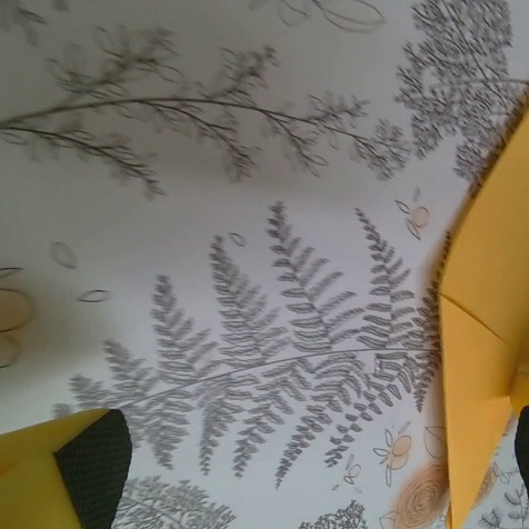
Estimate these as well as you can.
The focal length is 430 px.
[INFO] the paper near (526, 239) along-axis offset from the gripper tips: 0.105 metres
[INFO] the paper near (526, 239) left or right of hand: Right
